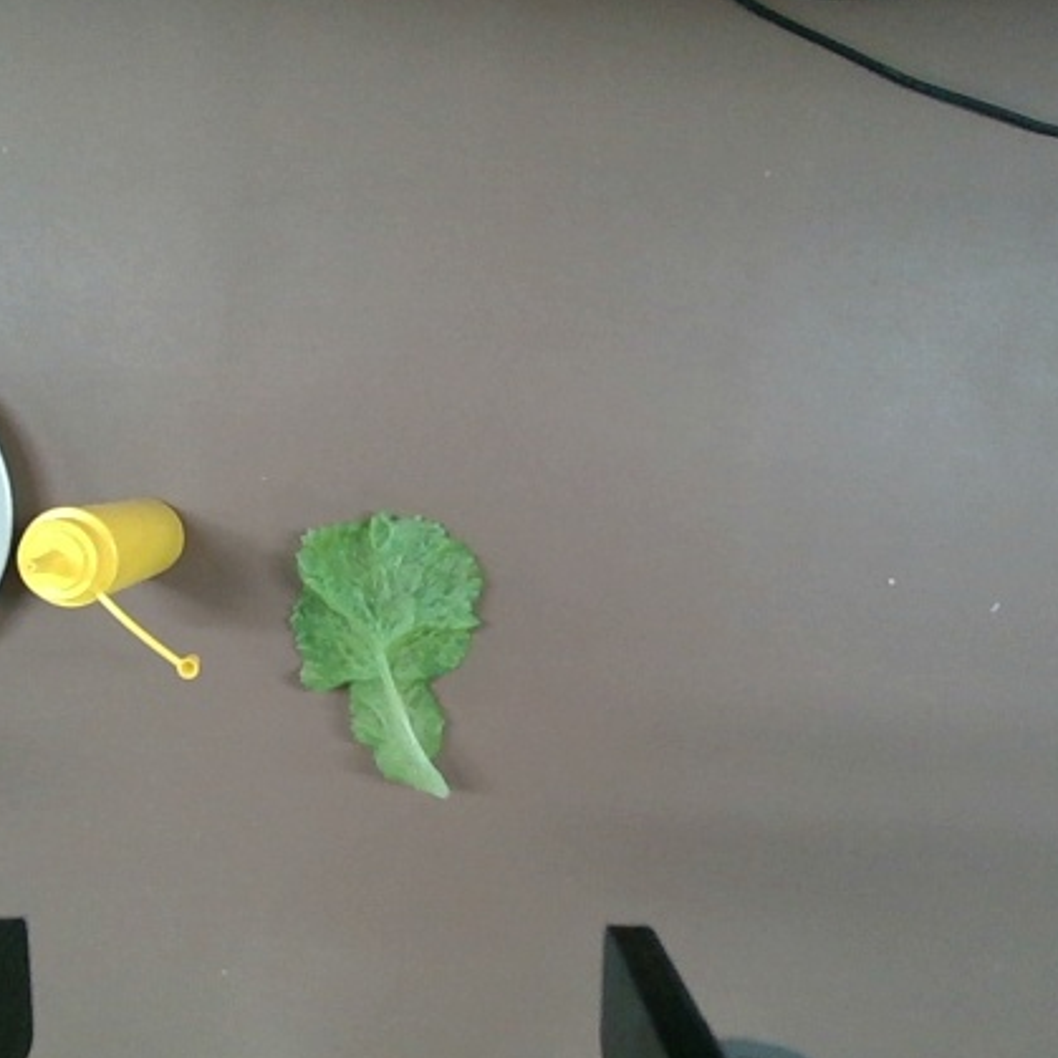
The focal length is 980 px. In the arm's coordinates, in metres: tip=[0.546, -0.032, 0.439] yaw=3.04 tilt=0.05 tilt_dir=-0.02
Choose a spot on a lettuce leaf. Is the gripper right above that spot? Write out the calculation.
Lettuce leaf: at (387, 619)
Where the gripper would land: (400, 607)
Gap right in the picture ≈ -0.007 m
Gap up in the picture ≈ -0.008 m
Picture right, in the arm's axes = (cos(yaw), sin(yaw)) = (cos(3.04), sin(3.04)) = (-0.995, 0.101)
Picture up, in the arm's axes = (-sin(yaw), cos(yaw)) = (-0.101, -0.995)
Move = gap right · picture right + gap up · picture up = -0.007 · (-0.995, 0.101) + (-0.008) · (-0.101, -0.995) = (0.008, 0.007) m
Goal = tip + move = (0.546, -0.032) + (0.008, 0.007) = (0.554, -0.025) m
Distance to move = √(0.008² + 0.007²) = 0.011 m
Lined up (within 0.02 m)? 0.011 < 0.02, so yes
